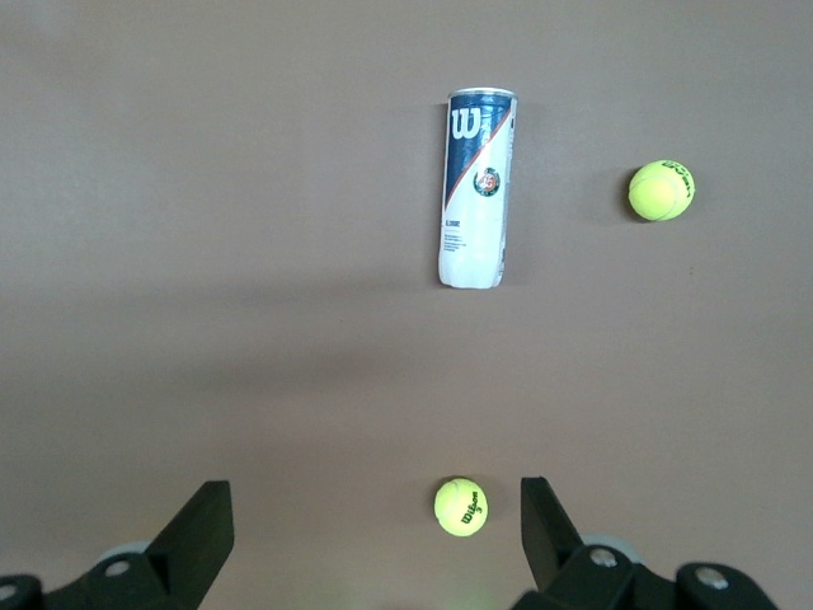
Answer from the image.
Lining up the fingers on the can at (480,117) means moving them 0.088 metres to the right and 0.215 metres up.
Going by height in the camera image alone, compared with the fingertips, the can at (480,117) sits higher.
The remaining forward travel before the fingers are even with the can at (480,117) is 0.372 metres.
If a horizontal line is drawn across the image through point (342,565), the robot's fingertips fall above it.
